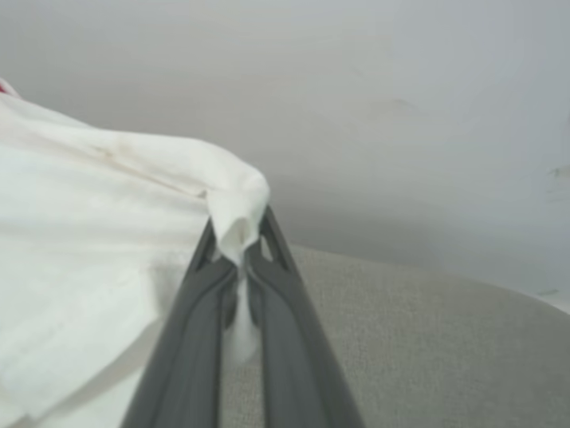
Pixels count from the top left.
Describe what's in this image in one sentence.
A dark two-fingered gripper is pinching a piece of white cloth above a grey surface, with a pale grey-white background behind it.
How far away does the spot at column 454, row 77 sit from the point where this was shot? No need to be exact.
That's 38 cm.
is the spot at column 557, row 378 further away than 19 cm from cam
Yep
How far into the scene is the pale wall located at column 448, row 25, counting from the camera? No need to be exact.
34 cm, roughly.
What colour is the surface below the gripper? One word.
Grey
